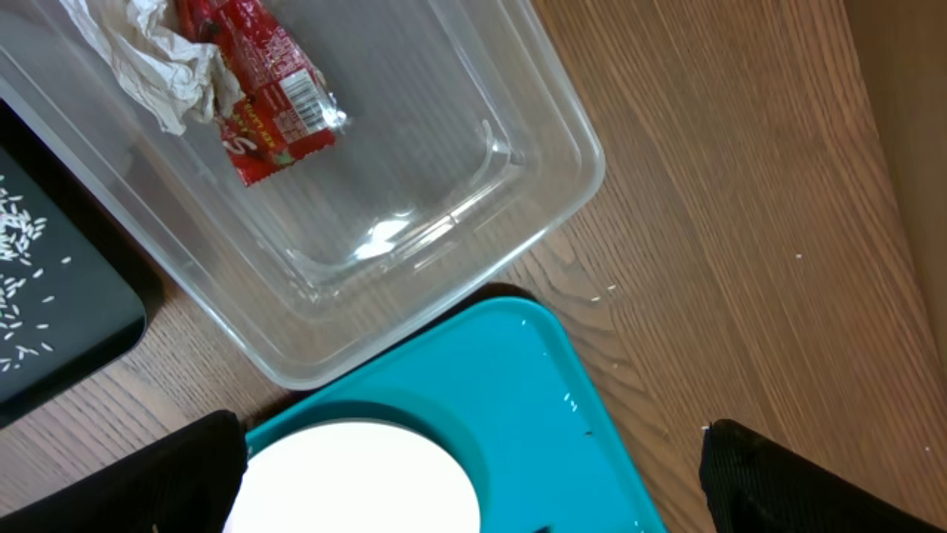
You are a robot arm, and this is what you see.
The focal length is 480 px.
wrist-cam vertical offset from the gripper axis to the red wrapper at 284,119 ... 1.2 inches up
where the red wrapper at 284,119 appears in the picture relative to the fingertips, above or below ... above
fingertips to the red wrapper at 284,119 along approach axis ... 8.0 inches
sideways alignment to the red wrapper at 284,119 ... 4.2 inches to the left
